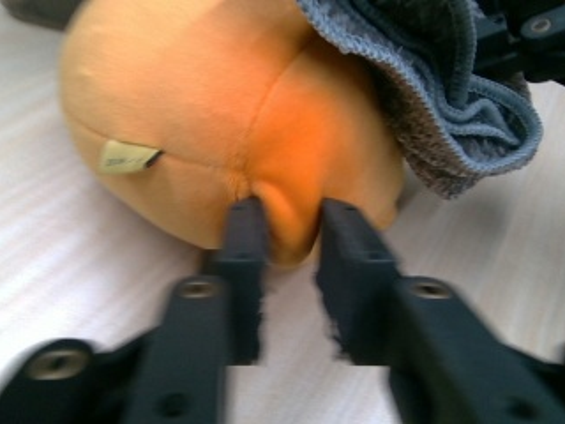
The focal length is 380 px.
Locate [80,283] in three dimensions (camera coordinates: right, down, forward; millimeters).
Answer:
(-81, 29, 148)

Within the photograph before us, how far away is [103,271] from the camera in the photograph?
154 millimetres

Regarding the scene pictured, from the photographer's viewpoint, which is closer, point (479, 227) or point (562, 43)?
point (562, 43)

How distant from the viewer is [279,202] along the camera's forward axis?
95mm

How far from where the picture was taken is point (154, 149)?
0.100m

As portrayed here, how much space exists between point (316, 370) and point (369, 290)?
3.64 inches

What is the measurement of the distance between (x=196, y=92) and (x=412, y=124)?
0.071 meters

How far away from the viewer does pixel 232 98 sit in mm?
104

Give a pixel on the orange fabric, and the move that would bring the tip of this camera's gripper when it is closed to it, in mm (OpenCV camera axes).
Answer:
(193, 113), offset (-26, -34, -11)

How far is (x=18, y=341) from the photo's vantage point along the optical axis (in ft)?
0.426

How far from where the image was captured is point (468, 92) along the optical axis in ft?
0.456

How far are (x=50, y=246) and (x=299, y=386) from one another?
0.382ft

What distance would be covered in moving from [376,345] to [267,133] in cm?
5.8

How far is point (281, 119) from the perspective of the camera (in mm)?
105

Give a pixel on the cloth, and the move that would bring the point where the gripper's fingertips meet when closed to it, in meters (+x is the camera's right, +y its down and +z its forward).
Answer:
[429,106], offset (0.043, -0.039, 0.005)

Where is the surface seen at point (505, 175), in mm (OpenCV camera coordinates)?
(147, -24, 262)

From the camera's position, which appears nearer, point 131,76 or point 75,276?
point 131,76

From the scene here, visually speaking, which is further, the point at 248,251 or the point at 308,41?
the point at 308,41

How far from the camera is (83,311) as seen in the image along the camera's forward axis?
14.2cm
